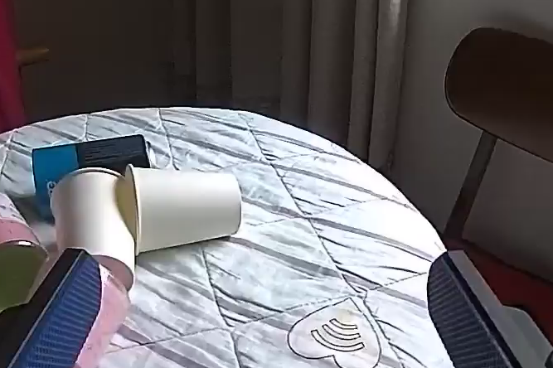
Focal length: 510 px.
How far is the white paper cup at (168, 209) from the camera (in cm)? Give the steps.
Actual size ~ 9.7 cm
Edges: (119, 209), (240, 209)
Size in the image = 240 - 119 = 121 px
Depth = focal length * actual size / size in the image = 510 * 9.7 / 121 = 40.9 cm
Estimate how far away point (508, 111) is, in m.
0.769
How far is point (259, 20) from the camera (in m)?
1.223
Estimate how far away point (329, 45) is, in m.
1.019
